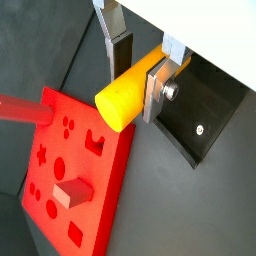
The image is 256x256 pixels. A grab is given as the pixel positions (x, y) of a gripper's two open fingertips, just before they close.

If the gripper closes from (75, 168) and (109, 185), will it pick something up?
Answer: No

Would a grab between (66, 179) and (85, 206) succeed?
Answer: Yes

